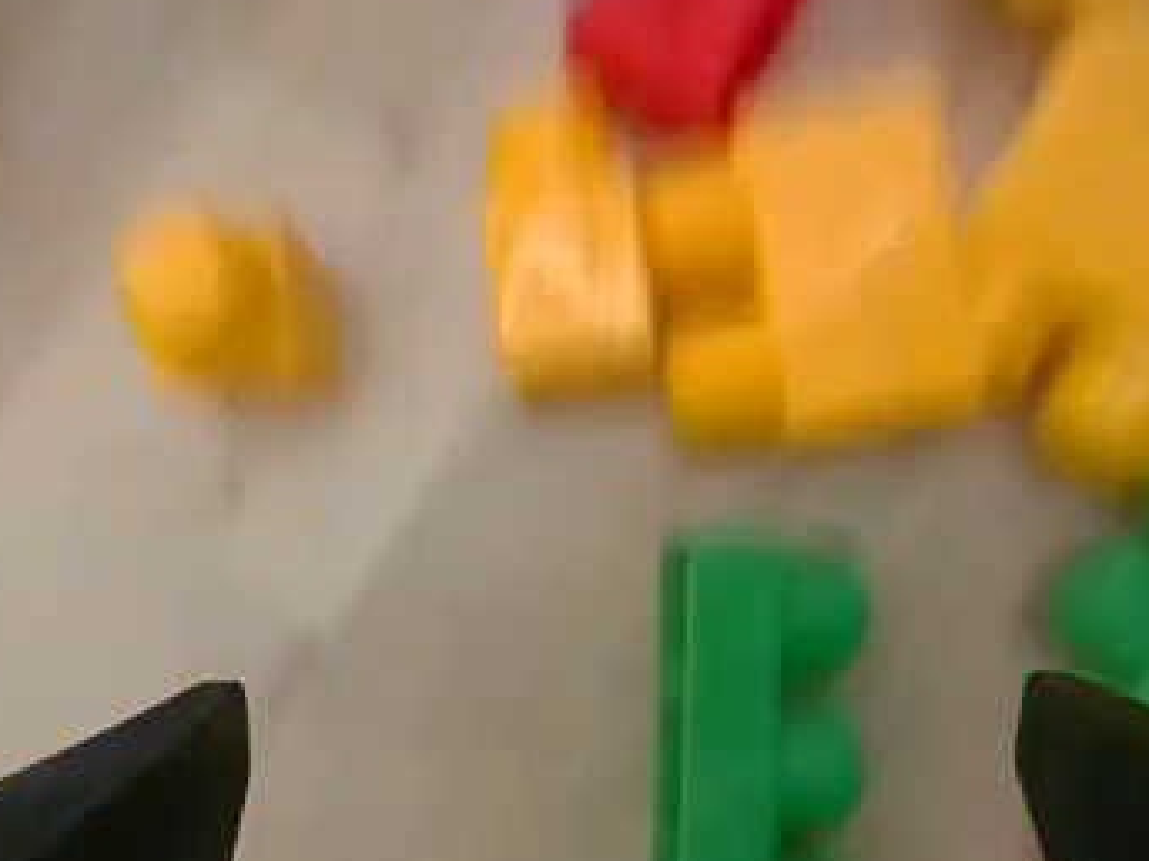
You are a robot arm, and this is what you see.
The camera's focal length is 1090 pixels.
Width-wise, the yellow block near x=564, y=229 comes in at 3.1 centimetres.
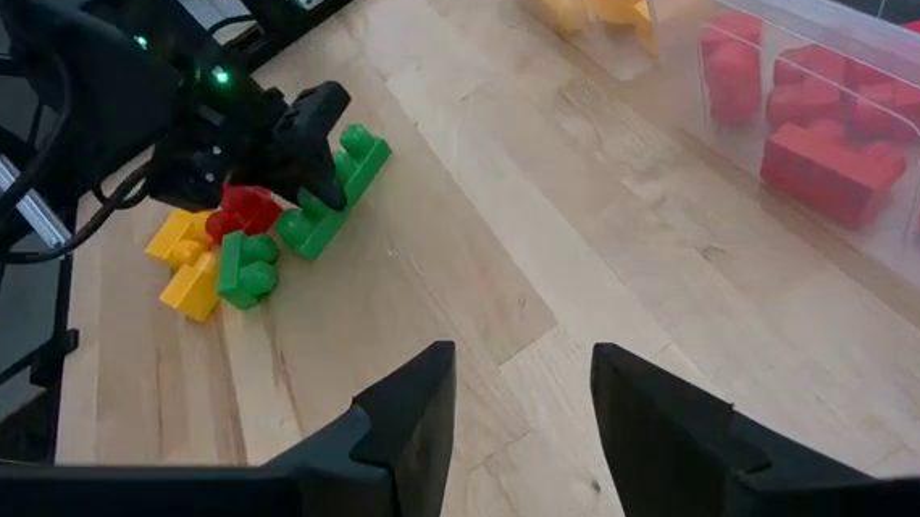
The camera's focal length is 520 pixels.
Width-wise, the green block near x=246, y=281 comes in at 4.5 centimetres.
